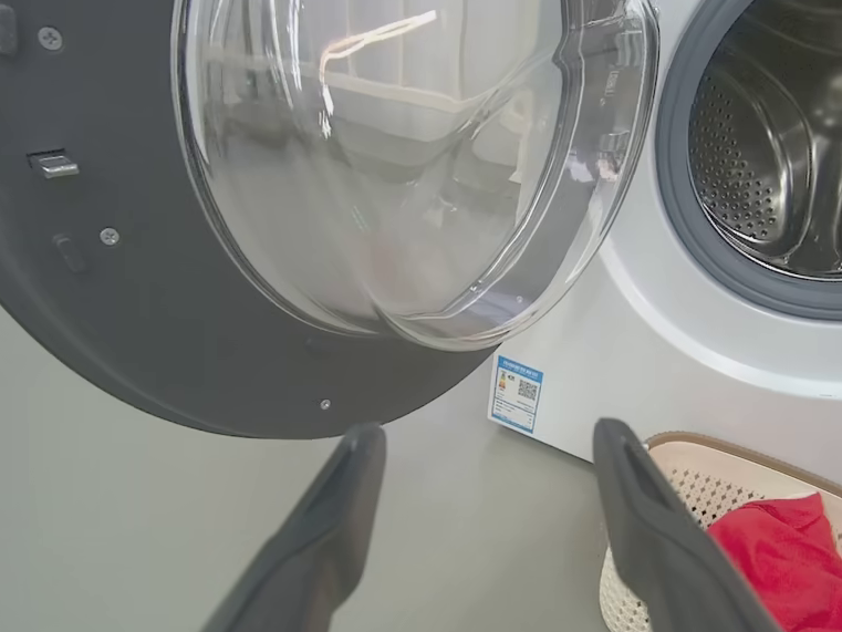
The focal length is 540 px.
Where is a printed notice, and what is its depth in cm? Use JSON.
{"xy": [515, 379], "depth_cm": 73.2}
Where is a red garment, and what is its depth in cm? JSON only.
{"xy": [770, 534], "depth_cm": 57.0}
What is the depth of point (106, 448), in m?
0.61
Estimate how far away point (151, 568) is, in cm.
51.6
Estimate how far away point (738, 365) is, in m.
0.61
